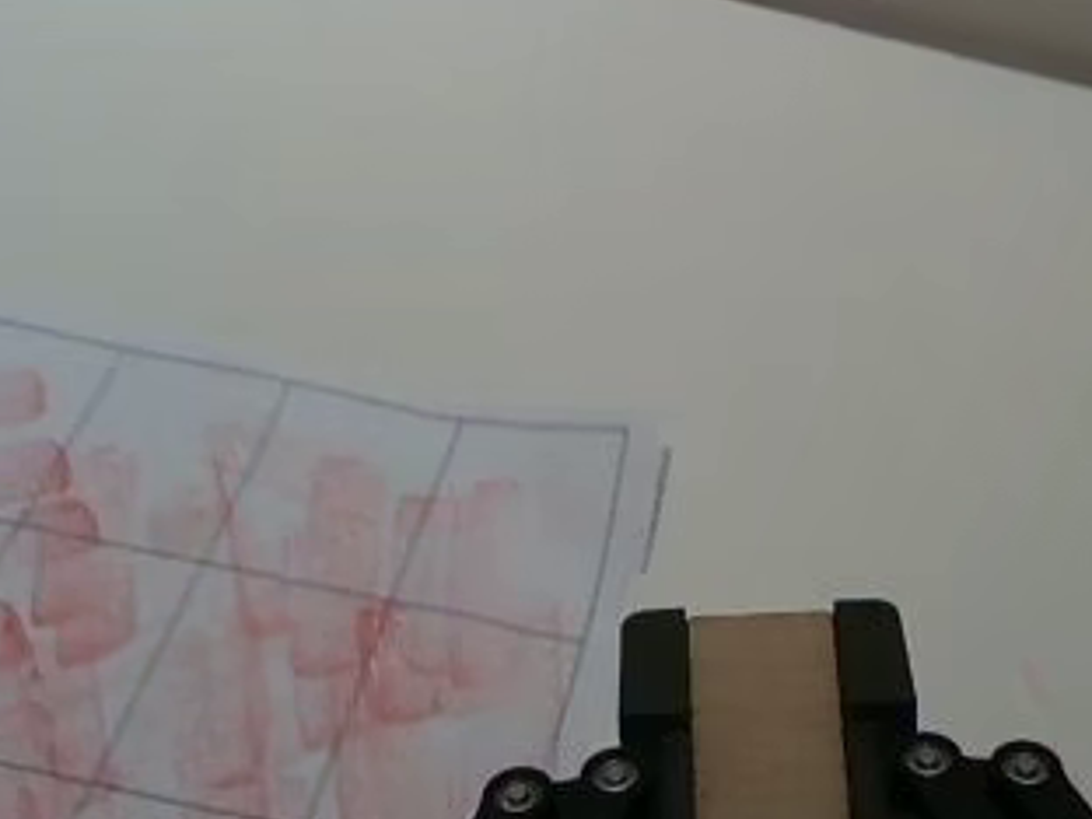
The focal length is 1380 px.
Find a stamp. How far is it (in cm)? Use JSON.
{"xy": [768, 768], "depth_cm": 15.0}
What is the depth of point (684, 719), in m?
0.152
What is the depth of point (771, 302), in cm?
27.7
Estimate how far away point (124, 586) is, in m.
0.226
